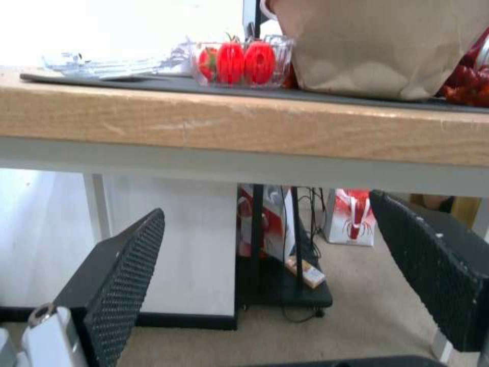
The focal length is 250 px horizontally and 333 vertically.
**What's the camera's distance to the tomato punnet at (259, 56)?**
20.3 cm.

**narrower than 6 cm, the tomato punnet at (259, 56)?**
Yes.

